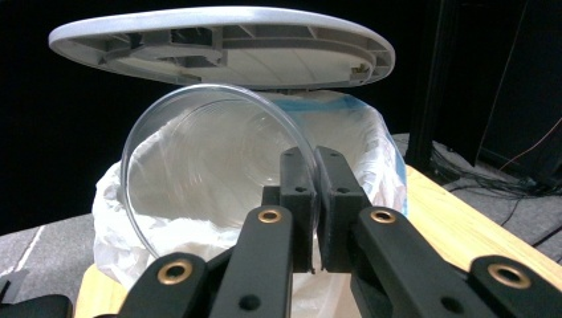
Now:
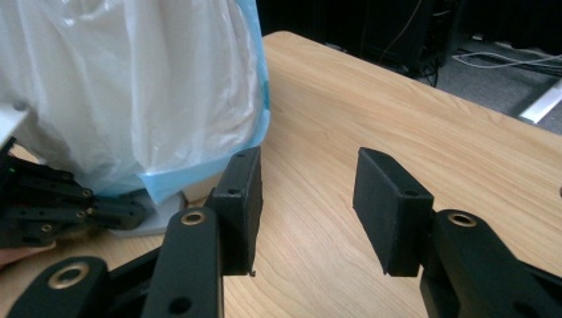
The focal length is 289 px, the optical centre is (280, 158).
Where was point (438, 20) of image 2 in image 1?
out of view
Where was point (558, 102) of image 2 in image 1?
out of view
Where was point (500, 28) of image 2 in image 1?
out of view
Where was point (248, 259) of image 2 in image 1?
on the gripper
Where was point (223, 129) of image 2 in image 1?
out of view
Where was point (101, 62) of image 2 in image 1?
out of view
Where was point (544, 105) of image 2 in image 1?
out of view
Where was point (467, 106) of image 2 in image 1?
out of view
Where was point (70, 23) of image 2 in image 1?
hidden
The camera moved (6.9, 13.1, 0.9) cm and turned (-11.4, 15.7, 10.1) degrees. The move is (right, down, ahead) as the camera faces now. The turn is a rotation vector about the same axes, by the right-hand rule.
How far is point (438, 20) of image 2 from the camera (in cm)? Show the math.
Match in image 1: out of view, so can't triangulate
Estimated depth ≈ 142.8 cm
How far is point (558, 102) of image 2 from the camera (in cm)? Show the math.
Match in image 1: out of view, so can't triangulate
Estimated depth ≈ 128.8 cm
